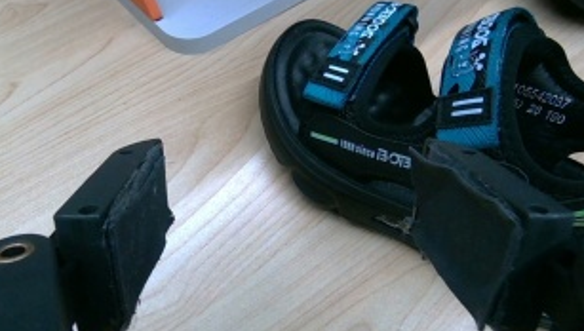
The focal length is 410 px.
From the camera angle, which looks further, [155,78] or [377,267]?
[155,78]

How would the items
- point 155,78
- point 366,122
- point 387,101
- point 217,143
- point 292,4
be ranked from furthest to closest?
point 292,4
point 155,78
point 217,143
point 387,101
point 366,122

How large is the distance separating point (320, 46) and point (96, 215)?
0.167 m

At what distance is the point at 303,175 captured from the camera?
187 mm

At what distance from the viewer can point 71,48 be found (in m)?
0.254

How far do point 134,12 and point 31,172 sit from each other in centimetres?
12.8

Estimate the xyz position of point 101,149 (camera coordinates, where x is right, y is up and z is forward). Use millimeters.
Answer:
(-101, 9, 213)

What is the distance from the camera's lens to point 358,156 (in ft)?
0.561

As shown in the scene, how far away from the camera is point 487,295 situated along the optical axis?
0.080 metres

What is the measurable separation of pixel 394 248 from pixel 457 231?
0.106m

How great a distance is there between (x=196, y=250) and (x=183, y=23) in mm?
149

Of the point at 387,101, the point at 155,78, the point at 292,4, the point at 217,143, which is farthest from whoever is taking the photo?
the point at 292,4

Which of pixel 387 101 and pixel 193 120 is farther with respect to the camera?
pixel 193 120

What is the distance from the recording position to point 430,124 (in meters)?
0.159

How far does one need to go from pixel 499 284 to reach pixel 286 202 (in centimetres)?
13.1

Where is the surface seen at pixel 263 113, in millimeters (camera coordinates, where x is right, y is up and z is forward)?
(-14, 25, 197)

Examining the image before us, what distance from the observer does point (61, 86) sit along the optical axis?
0.236 metres

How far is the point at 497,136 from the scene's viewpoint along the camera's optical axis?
13.9cm

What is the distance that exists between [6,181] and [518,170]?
0.227 m

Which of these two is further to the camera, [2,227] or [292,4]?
[292,4]

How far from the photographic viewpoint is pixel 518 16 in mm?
160

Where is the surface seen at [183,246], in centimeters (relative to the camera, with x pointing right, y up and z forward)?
(-5.0, -3.7, 18.6)

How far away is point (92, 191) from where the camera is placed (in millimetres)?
78
